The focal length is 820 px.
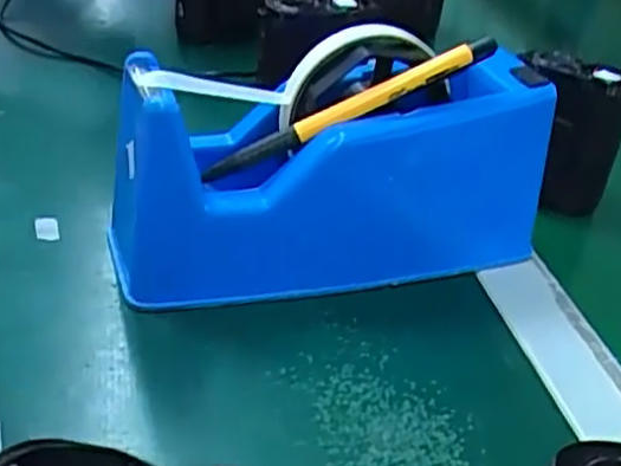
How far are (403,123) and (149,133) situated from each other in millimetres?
111

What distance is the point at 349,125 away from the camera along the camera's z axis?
0.359 metres

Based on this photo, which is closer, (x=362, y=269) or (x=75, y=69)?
(x=362, y=269)

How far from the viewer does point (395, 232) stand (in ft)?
1.282

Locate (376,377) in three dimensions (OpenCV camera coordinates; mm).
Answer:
(27, 60, 338)

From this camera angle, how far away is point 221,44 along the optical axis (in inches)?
25.59

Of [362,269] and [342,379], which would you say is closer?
[342,379]

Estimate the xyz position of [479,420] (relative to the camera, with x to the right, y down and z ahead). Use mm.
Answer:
(67, 75, 323)

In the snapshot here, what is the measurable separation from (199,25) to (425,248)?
0.441 meters

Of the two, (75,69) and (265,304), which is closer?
(265,304)

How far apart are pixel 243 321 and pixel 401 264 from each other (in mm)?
83

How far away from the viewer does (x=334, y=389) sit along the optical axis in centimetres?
32.8

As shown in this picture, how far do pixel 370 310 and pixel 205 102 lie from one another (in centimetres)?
12.0

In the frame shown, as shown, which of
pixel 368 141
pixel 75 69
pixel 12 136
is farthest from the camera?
pixel 75 69

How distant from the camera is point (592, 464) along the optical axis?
0.649 feet

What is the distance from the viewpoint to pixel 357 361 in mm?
344

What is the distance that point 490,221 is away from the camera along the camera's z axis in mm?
410

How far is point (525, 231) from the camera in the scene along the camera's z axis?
0.420 m

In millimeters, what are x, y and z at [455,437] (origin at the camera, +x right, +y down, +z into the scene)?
(56, 79, 315)

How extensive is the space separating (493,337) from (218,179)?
0.473 feet

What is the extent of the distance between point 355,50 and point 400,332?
12.8cm

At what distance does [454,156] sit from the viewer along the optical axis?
384 mm

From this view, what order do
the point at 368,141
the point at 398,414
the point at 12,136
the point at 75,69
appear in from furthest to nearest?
the point at 75,69
the point at 12,136
the point at 368,141
the point at 398,414
